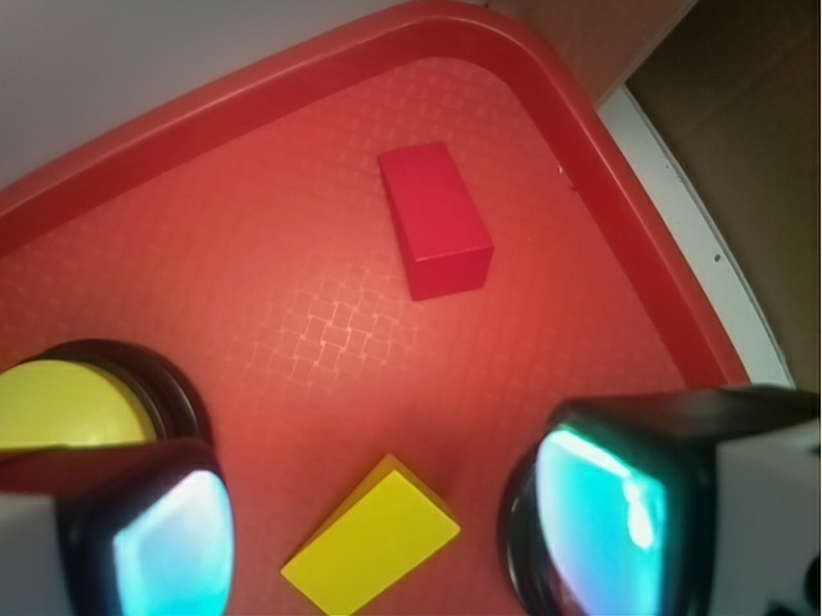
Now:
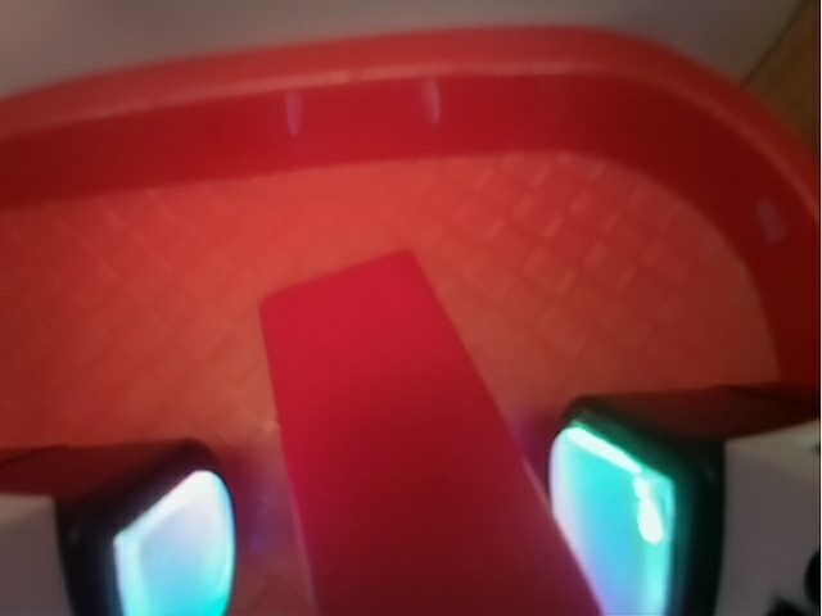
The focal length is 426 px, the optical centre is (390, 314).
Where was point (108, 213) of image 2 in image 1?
[229, 154]
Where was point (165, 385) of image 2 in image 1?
[297, 210]
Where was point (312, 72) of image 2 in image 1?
[306, 60]
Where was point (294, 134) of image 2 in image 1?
[304, 89]
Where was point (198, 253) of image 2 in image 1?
[282, 156]
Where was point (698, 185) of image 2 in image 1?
[476, 55]
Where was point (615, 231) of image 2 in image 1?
[450, 87]
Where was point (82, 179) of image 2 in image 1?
[210, 142]
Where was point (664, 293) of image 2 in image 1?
[477, 105]
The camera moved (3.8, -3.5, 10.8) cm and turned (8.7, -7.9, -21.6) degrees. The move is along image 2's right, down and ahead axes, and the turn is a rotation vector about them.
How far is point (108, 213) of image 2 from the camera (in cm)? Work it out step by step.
In image 1: (229, 154)
Lens distortion: too large to triangulate
Estimated depth ≈ 8.2 cm
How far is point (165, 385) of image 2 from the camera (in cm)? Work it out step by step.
In image 1: (297, 210)
Lens distortion: small
With the camera's turn undone = (297, 210) rotated by (-8.7, 7.9, 21.6) degrees = (388, 261)
Parallax in x = 388 - 165 = 223 px
Pixels from centre = 388 - 390 = -2 px
Depth = (focal length * move right - pixels from centre * move ahead) / parallax = (426 * 3.8 - (-2) * 10.8) / 223 = (1618.8 - (-21.6)) / 223 = 1640.4 / 223 = 7.4 cm
